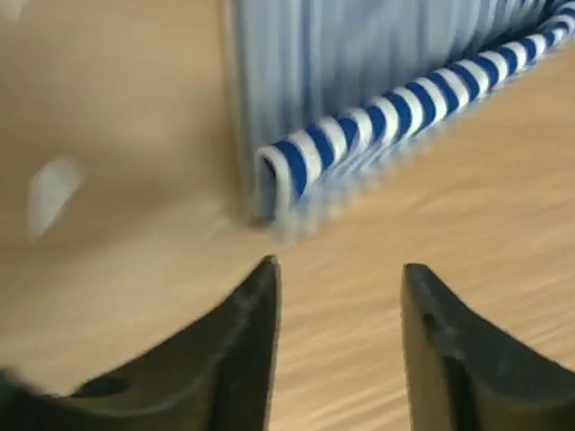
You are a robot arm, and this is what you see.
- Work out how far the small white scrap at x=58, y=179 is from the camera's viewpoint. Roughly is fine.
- The camera is 0.14 m from the small white scrap at x=58, y=179.
